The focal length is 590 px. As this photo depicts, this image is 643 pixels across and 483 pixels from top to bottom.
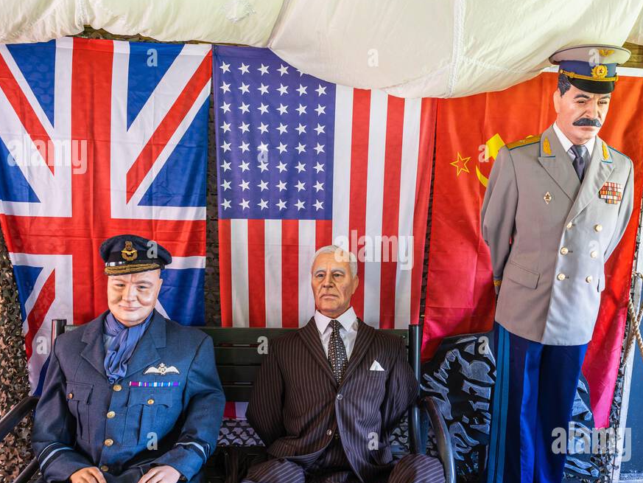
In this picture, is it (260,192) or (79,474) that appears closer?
(79,474)

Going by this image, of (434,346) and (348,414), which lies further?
(434,346)

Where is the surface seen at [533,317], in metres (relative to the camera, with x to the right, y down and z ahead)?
(1.07, 0.38, 2.88)

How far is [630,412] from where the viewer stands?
3765 mm

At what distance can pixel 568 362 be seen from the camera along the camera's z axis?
292 centimetres

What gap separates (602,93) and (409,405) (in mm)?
1834

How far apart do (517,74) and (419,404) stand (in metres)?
1.83

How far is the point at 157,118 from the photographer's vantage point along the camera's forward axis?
3.45m

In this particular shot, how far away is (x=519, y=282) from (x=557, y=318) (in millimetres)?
268

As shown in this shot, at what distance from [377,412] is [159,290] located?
4.43 ft

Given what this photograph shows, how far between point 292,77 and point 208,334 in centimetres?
151

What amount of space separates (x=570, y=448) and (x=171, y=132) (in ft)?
10.0

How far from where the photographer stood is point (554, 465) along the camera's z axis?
3.07m

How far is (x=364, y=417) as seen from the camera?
2.88 m

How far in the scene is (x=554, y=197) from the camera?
2873 mm

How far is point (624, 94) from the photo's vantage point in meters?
3.49

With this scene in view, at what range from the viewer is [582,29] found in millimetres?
2920

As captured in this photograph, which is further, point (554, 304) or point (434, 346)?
point (434, 346)

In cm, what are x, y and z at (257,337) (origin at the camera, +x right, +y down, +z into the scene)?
(-36, 54, 333)

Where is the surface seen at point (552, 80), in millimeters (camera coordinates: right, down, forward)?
(1378, -962, 3496)

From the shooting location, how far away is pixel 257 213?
3510 mm
